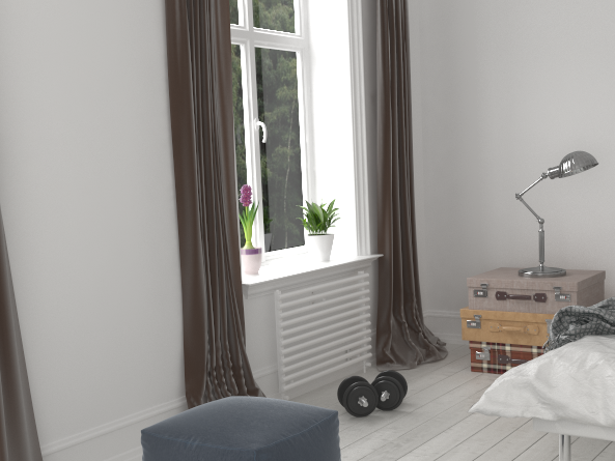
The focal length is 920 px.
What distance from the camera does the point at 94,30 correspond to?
377 cm

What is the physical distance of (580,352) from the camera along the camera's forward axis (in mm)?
3405

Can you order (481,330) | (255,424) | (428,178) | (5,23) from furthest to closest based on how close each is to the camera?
(428,178)
(481,330)
(5,23)
(255,424)

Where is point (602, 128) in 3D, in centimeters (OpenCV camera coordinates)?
(175, -60, 547)

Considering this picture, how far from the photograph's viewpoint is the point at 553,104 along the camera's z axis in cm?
562

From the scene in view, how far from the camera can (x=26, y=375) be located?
3.41 m

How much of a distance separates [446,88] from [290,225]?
143 cm

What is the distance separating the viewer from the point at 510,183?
5.82m

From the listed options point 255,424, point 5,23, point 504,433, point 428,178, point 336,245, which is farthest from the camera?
point 428,178

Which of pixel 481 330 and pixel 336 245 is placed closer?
pixel 481 330

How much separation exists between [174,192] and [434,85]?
250 centimetres

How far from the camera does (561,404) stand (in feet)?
10.8

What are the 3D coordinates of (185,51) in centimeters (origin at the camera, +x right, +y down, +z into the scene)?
(-54, -79, 410)

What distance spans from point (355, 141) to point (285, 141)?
0.41 metres

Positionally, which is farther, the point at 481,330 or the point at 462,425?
the point at 481,330

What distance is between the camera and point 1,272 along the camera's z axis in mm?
3238

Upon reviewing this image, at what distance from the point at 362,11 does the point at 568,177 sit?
1.60 metres

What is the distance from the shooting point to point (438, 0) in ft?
19.7

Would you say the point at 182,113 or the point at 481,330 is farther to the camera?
the point at 481,330

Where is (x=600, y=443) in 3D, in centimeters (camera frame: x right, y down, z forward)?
(126, 92, 390)

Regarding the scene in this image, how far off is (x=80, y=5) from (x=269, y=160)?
1828 mm

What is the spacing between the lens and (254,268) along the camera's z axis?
15.9ft

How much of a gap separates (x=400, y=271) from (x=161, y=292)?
1.97 m
